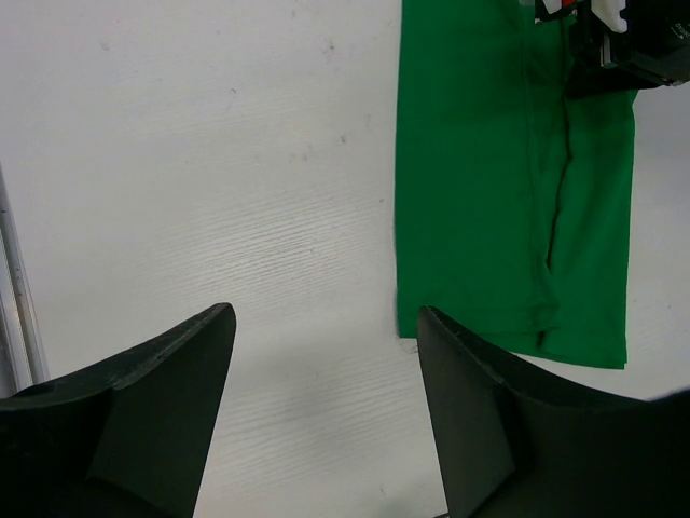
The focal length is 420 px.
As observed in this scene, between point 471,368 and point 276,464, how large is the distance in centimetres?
29.2

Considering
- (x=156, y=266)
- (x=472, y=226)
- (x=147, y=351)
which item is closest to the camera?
(x=147, y=351)

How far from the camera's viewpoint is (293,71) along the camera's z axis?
366 millimetres

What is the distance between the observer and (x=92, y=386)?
3.06 inches

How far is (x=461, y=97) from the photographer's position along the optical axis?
1.235 ft

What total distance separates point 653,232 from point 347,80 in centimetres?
31.7

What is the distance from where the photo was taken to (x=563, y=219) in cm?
37.4

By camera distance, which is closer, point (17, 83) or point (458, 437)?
point (458, 437)

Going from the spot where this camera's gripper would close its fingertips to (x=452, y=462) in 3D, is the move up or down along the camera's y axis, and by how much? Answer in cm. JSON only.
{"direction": "down", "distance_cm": 3.3}

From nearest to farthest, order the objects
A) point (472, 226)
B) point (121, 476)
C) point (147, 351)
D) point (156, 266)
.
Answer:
point (121, 476)
point (147, 351)
point (156, 266)
point (472, 226)

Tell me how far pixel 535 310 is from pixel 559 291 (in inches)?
1.12

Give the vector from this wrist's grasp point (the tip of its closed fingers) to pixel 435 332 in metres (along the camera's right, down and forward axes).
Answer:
(0.034, 0.003, -0.024)

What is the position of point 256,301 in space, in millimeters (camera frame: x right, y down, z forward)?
(-69, 29, 346)

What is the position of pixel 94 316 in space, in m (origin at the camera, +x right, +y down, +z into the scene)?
(-0.195, 0.041, 0.331)

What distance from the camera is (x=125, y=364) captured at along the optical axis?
91mm

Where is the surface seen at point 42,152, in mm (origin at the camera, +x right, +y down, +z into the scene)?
(-242, -92, 338)

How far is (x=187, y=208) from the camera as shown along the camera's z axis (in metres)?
0.35

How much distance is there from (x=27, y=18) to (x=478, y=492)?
1.517 feet

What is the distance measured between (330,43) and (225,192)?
6.40 inches

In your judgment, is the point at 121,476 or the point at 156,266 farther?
the point at 156,266

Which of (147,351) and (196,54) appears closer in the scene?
(147,351)

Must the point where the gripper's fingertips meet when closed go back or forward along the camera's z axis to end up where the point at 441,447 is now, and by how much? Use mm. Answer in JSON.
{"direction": "back", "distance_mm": 31}

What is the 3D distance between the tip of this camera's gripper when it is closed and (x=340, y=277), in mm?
205

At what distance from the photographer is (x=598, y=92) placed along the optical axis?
36.8cm

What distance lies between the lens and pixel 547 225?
374 mm

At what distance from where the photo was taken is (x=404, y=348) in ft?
1.17

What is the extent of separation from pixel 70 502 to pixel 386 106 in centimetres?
36.4
